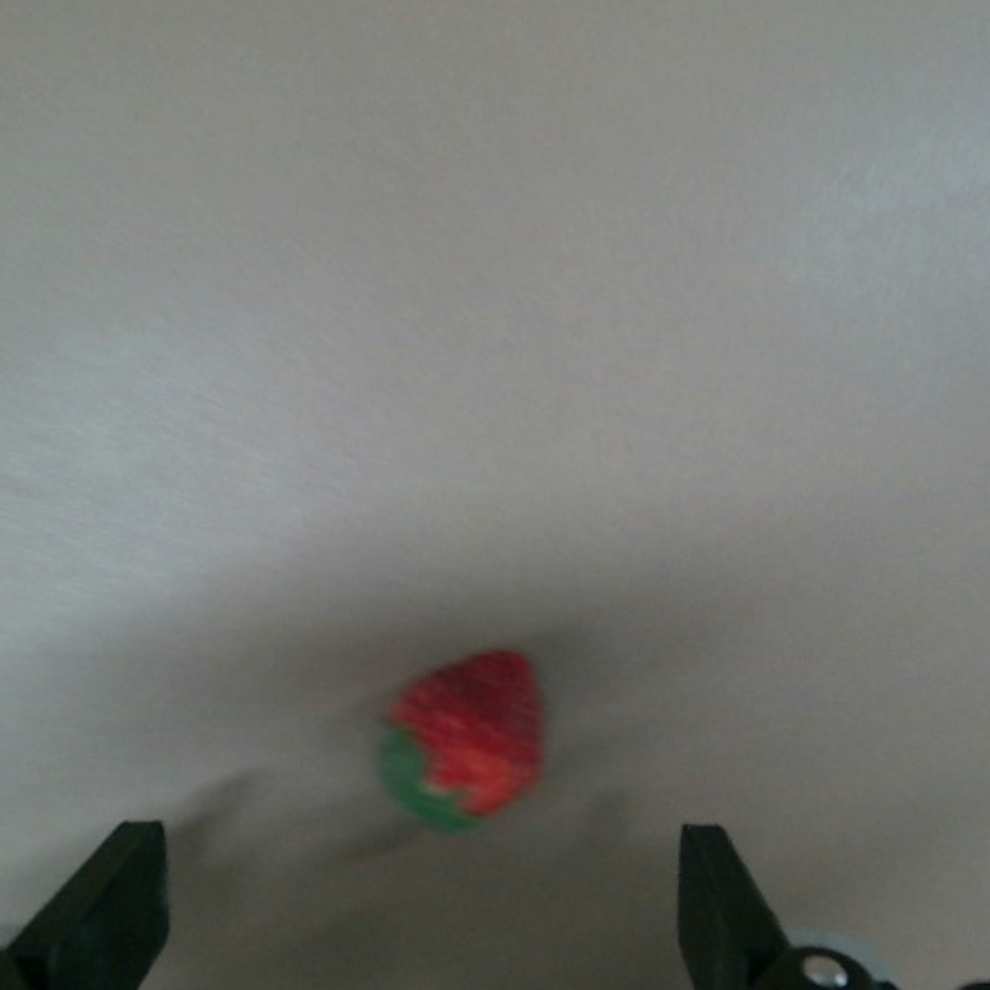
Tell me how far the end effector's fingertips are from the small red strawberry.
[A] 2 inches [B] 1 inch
[B] 1 inch
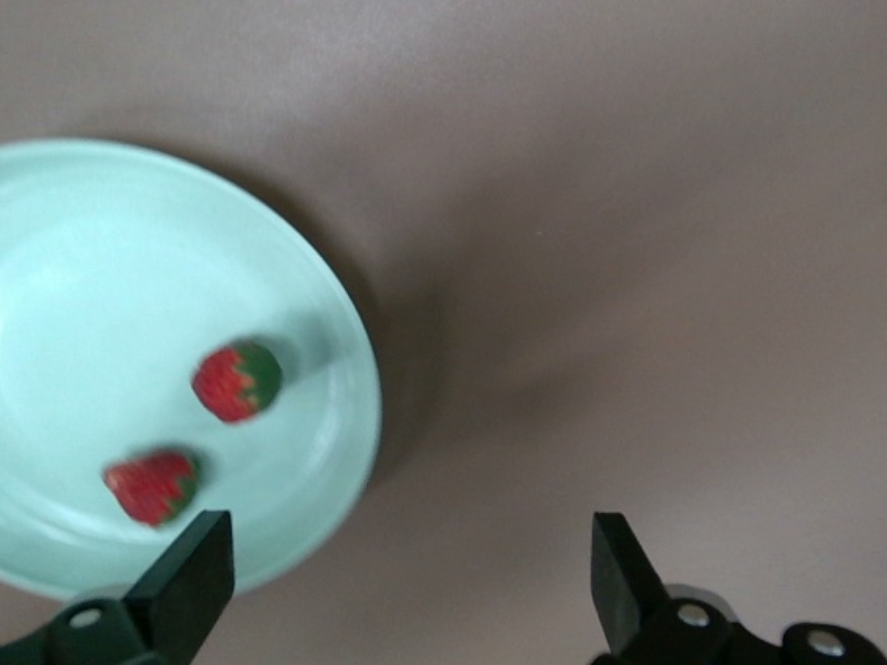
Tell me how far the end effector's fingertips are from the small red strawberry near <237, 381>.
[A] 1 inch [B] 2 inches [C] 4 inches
[C] 4 inches
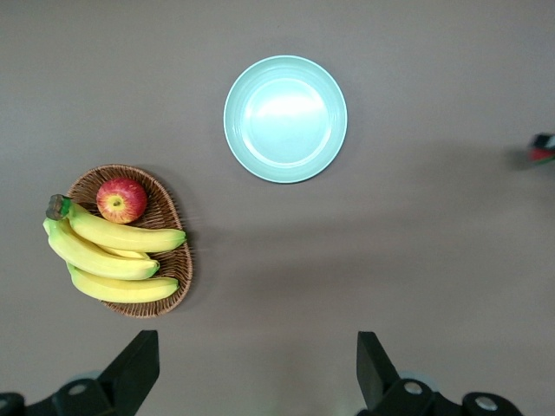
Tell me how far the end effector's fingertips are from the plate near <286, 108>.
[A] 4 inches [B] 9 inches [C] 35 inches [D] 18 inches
[D] 18 inches
